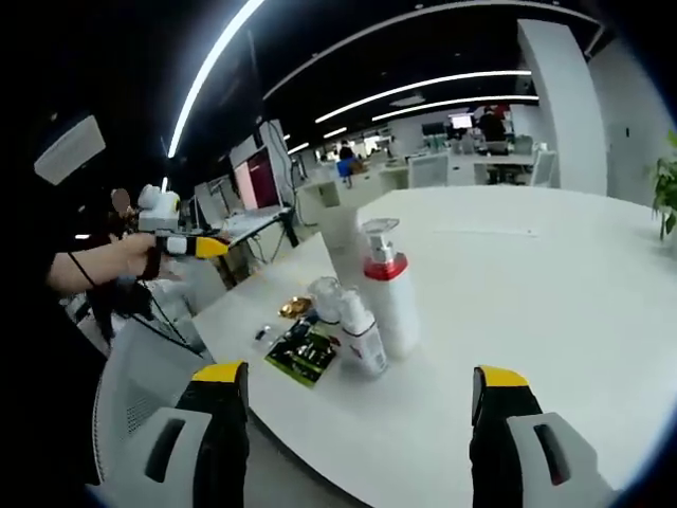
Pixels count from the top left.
> What depth would a depth sensor at the camera report for the tall pump bottle near x=389, y=295? Answer in a sentence.
Relative to the camera, the tall pump bottle near x=389, y=295 sits at a depth of 0.213 meters.
> Depth to the shorter white bottle near x=362, y=333, please. Answer in a sentence.
The distance from the camera to the shorter white bottle near x=362, y=333 comes out to 0.207 meters.
> the depth at point x=391, y=398? Answer in a sentence.
Point x=391, y=398 appears at a camera distance of 0.209 meters.
